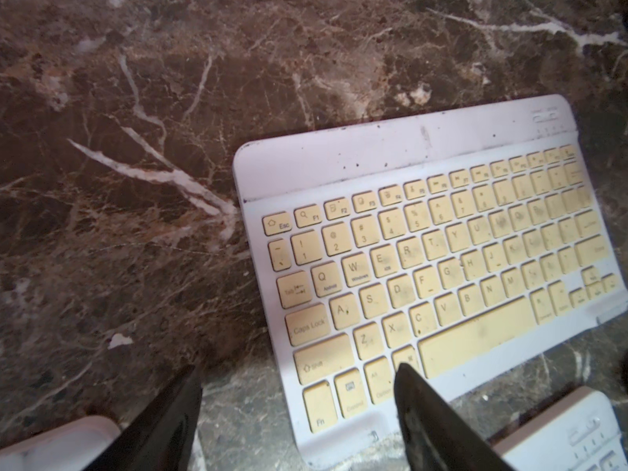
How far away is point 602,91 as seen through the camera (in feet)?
0.764

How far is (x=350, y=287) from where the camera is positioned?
0.455 ft

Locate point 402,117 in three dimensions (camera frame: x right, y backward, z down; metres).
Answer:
(0.053, -0.163, -0.067)

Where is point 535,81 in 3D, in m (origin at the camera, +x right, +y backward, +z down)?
(0.166, -0.209, -0.109)

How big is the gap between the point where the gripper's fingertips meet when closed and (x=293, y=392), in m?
0.034

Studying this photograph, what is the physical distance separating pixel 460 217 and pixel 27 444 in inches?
8.77

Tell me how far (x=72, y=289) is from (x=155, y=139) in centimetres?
7.2

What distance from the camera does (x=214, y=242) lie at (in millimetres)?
124

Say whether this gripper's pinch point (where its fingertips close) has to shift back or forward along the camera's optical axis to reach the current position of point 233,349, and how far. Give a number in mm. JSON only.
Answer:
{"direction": "forward", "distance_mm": 26}

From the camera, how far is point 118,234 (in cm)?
11.2

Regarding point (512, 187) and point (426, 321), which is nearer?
point (426, 321)

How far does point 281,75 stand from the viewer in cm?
14.5

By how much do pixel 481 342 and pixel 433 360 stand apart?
0.034m

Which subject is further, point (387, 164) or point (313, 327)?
point (387, 164)

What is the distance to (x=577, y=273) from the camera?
0.192 m

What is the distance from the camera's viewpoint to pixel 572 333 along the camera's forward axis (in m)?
0.183

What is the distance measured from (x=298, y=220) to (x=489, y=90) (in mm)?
169

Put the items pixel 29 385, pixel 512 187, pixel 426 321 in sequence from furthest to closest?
pixel 512 187, pixel 426 321, pixel 29 385

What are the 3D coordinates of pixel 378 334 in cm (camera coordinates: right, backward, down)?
(3.3, -14.1, 4.8)

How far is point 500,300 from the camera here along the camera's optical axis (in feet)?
0.551

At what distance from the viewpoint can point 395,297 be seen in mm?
146

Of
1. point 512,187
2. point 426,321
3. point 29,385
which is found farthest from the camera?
point 512,187

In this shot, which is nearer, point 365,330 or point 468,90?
point 365,330

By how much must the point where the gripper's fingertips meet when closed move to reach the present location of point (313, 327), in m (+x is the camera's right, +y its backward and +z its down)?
(0.006, -0.034, -0.006)

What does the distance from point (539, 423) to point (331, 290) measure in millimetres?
151

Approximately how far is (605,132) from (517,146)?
103 mm

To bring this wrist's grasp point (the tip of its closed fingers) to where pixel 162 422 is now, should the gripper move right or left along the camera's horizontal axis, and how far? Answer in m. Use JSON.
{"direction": "left", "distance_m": 0.033}
